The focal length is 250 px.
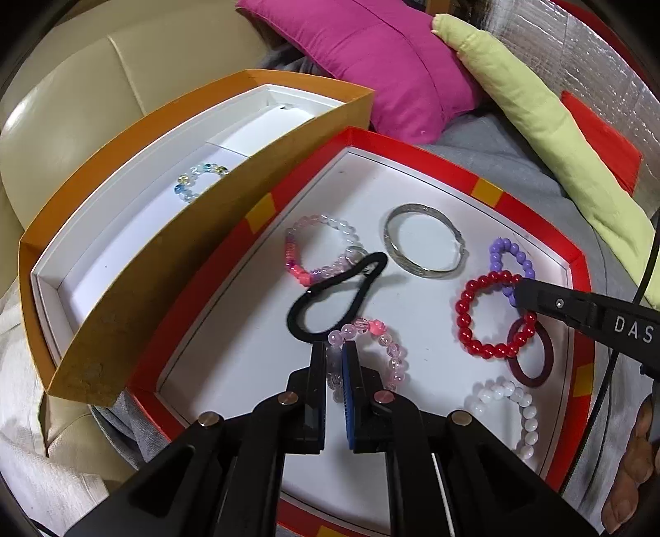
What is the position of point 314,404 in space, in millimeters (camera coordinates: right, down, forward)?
(-5, 40, 77)

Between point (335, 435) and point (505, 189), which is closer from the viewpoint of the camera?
point (335, 435)

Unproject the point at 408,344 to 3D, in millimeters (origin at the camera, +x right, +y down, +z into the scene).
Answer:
(45, 34, 136)

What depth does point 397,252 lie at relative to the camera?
6.30 inches

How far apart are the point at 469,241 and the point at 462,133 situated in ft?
0.755

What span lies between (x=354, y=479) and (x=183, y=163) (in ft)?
0.965

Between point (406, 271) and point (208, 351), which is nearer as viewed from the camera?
point (208, 351)

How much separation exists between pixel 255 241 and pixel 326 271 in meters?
0.053

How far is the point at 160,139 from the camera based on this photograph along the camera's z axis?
172 mm

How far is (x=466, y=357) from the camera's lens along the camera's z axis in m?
0.131

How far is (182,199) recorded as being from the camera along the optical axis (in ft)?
0.595

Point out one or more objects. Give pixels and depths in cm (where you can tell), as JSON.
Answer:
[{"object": "clear-blue bead bracelet", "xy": [197, 177]}, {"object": "pink-white bracelet", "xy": [313, 251]}, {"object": "red-rimmed white tray", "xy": [532, 216], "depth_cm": 16.6}, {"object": "pale pink bead bracelet", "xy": [383, 342]}, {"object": "orange box", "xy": [135, 264], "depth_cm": 9.6}, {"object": "black hair tie", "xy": [330, 289]}]

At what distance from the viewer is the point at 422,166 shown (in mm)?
197

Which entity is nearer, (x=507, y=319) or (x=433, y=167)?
(x=507, y=319)

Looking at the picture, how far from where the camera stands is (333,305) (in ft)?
0.482

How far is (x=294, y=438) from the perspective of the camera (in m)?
0.066

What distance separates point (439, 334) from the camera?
0.454 feet

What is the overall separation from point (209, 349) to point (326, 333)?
7.1 cm
